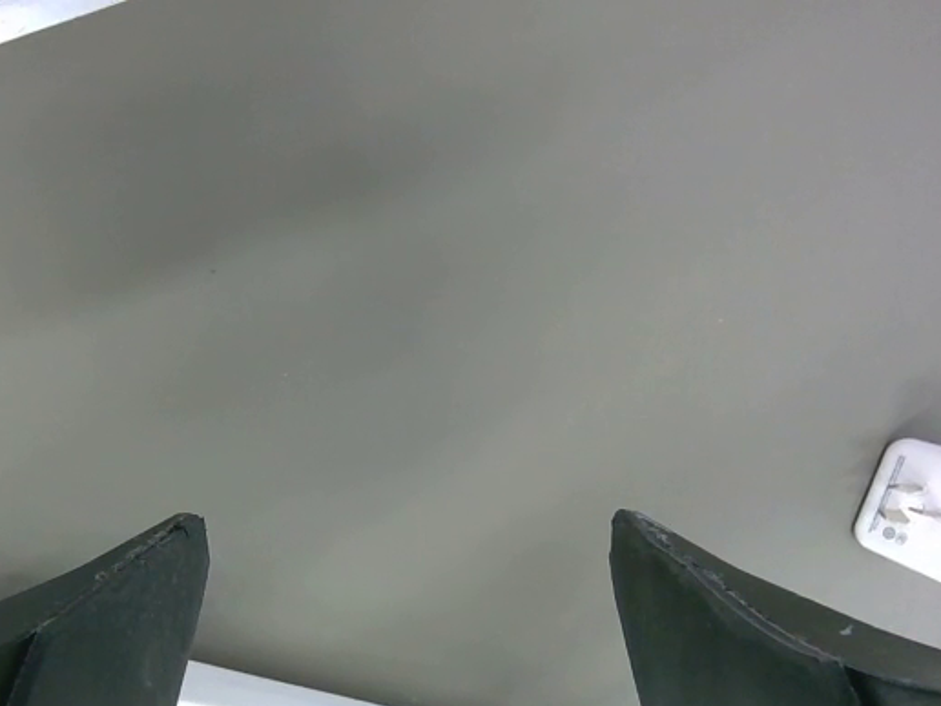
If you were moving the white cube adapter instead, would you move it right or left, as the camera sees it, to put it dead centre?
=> left
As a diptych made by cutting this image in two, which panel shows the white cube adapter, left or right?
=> right
